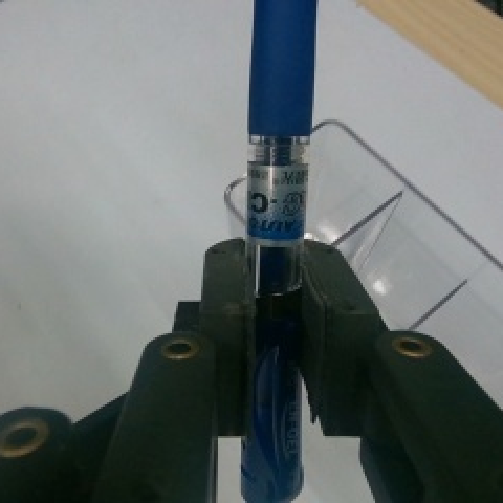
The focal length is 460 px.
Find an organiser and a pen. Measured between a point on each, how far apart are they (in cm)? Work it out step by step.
Organiser: at (455, 283), depth ≈ 26.2 cm
Pen: at (279, 126), depth ≈ 8.8 cm
Difference across the image ≈ 12.8 cm
Depth difference = 26.2 − 8.8 = 17.4 cm
Straight-line distance = √(difference across the image² + depth difference²) = √(12.8² + 17.4²) = 21.6 cm
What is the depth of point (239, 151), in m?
0.310
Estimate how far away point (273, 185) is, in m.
0.091
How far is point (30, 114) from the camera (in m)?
0.333
